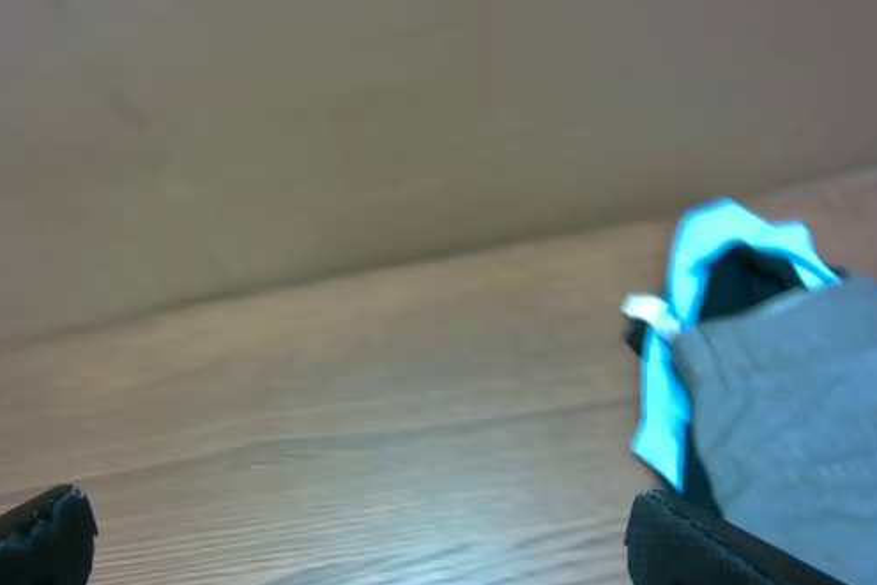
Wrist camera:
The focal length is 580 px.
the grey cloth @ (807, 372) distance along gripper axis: 245 mm
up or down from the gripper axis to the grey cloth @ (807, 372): down
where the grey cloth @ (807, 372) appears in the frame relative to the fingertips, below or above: above
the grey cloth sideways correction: 285 mm to the right
